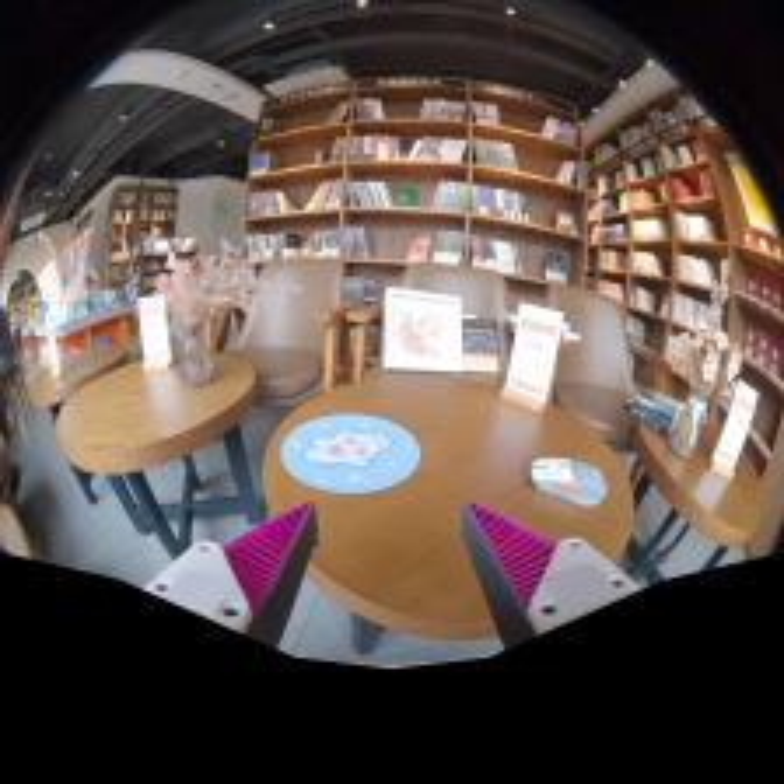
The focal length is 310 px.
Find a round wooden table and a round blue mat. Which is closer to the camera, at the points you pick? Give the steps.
Round wooden table: pixel (421, 526), depth ~ 31.7 cm
Round blue mat: pixel (351, 449), depth ~ 44.7 cm
Depths: 31.7 < 44.7
Closer: round wooden table
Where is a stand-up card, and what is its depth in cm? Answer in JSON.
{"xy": [155, 334], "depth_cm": 66.1}
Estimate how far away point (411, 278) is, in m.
1.237
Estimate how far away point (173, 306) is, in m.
0.516
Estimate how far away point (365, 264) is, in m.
2.241
